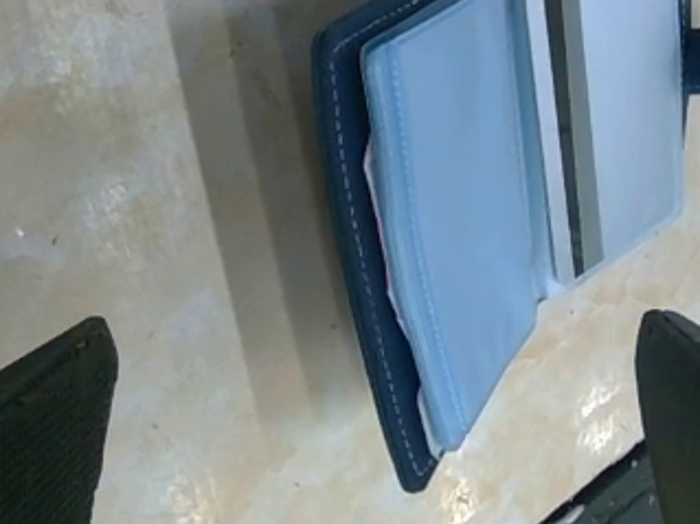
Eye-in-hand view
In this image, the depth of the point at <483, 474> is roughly 28.4cm.
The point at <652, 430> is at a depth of 13.9cm.
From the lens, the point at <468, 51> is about 20.7cm away.
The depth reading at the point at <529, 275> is 25.1cm.
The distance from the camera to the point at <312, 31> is 20.0cm.
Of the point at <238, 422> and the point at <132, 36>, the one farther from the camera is the point at <238, 422>.
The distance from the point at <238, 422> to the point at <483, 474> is 9.7cm.
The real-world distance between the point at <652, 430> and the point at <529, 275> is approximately 11.4cm.
